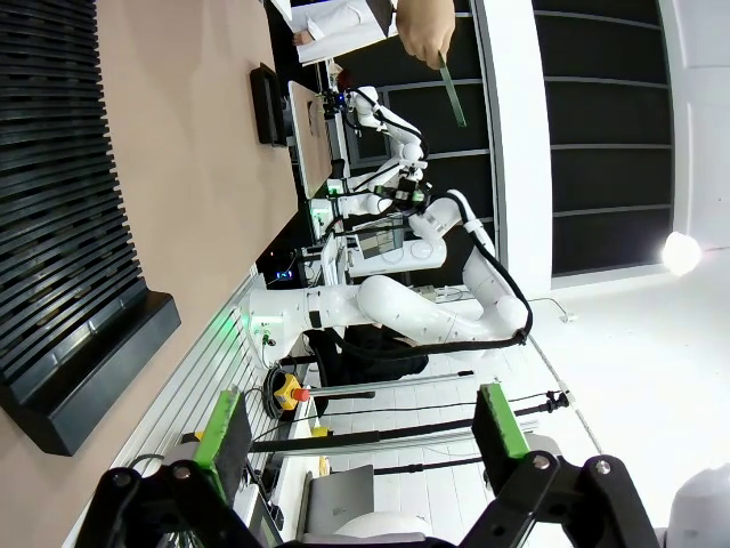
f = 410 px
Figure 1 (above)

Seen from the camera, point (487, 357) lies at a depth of 4.2 meters.
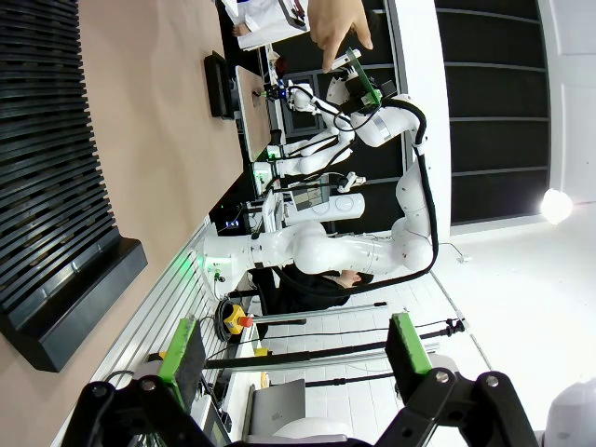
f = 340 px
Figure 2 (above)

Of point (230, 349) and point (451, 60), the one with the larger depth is point (451, 60).
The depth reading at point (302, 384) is 1.1 meters.
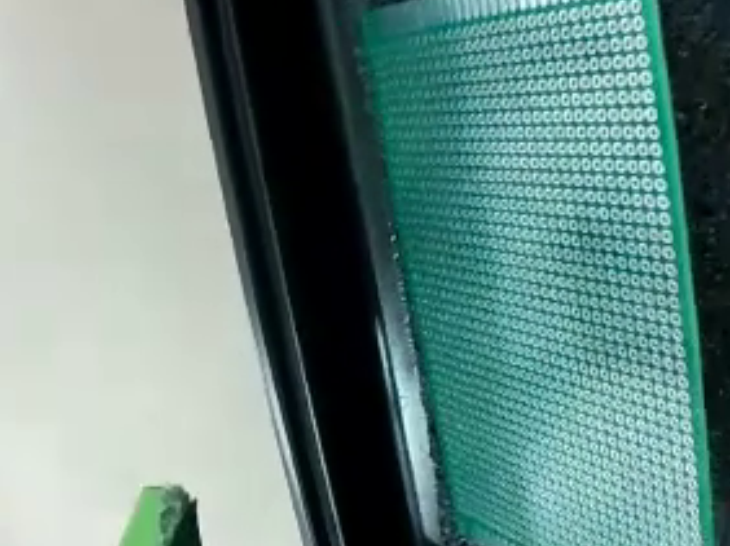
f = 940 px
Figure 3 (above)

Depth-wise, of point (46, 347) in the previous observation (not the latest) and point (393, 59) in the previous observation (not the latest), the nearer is point (46, 347) in the previous observation (not the latest).
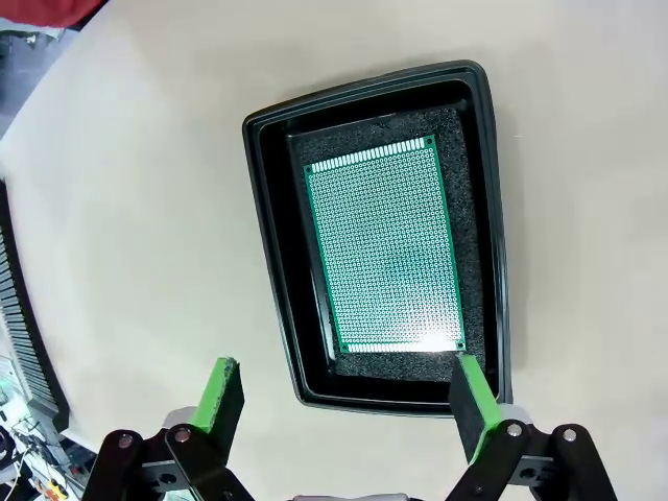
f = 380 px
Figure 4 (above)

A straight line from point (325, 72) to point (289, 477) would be 0.3 meters long.
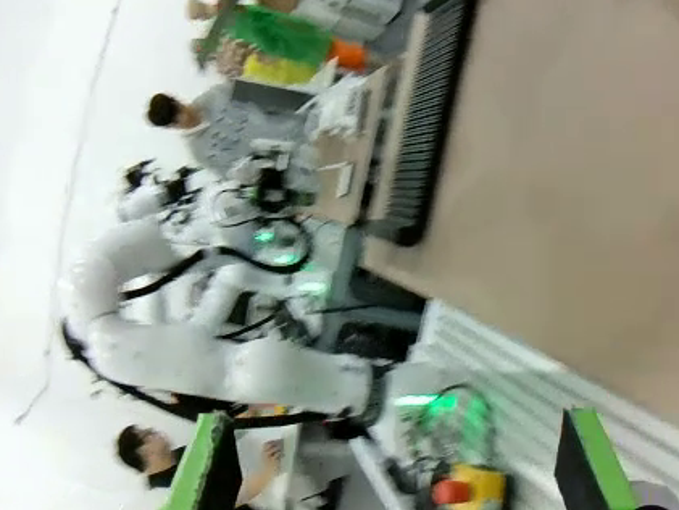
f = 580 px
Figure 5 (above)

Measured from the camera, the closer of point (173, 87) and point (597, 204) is point (597, 204).
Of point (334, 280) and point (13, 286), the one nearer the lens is point (334, 280).
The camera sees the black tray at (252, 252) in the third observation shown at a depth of 0.2 meters.
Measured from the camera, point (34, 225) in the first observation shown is 0.2 meters away.
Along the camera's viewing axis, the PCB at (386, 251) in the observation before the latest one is 0.2 meters out.
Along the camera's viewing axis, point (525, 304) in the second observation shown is 3.3 meters out.
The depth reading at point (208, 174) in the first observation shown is 0.5 meters.
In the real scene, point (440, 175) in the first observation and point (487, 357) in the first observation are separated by 2.3 meters, point to point.
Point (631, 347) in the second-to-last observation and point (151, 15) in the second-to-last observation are 0.4 meters apart.
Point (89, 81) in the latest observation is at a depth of 5.0 meters.
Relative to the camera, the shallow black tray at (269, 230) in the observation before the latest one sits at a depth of 0.2 meters.
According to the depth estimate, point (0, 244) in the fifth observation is 5.0 meters from the camera.
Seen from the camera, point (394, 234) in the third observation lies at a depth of 0.2 meters.
